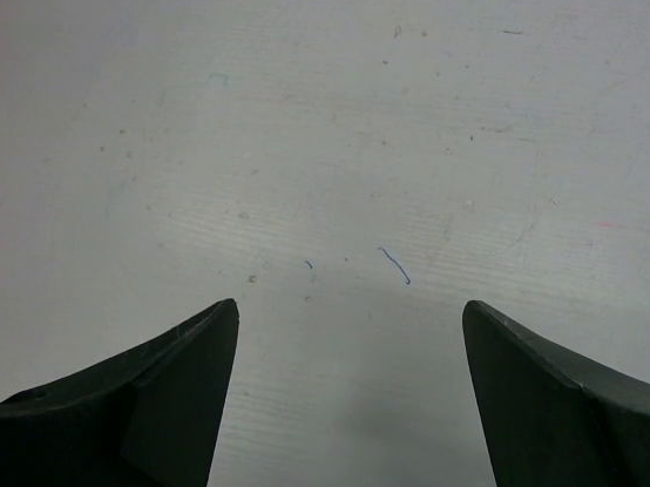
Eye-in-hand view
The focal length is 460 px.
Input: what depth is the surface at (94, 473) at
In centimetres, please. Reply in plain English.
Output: Estimated at 6.9 cm.
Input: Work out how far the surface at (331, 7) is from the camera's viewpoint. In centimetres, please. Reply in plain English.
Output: Depth: 27.2 cm.
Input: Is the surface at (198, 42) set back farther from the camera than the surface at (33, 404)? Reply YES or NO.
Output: YES.
